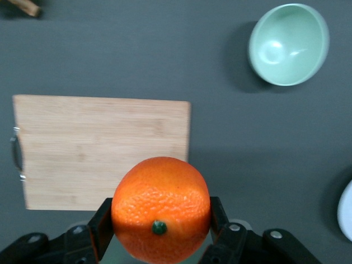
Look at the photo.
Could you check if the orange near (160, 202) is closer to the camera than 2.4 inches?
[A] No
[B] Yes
[A] No
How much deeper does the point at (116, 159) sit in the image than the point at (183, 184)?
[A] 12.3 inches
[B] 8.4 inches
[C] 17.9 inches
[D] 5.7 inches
[A] 12.3 inches
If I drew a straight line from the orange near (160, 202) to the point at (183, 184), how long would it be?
0.7 inches
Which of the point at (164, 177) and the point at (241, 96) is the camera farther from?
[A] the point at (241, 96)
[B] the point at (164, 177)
[A] the point at (241, 96)
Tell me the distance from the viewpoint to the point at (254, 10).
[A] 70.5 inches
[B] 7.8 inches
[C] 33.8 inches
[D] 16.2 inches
[D] 16.2 inches
